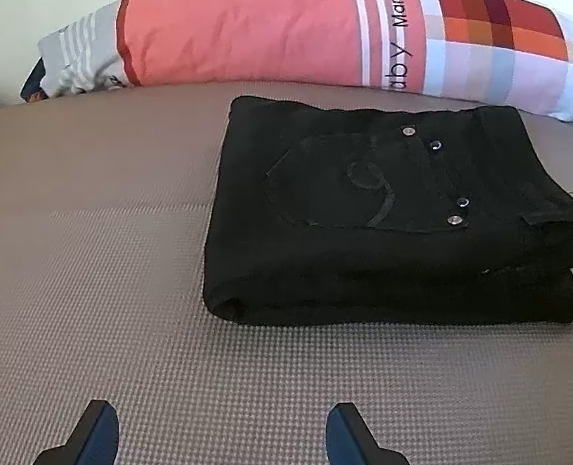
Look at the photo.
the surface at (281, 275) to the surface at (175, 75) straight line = 38.2 centimetres
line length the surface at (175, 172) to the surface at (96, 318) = 16.2 centimetres
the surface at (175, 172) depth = 36.6 centimetres
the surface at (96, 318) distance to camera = 24.6 centimetres
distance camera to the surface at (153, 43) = 48.4 centimetres
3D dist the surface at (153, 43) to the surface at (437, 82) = 34.4 centimetres
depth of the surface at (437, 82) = 47.9 centimetres
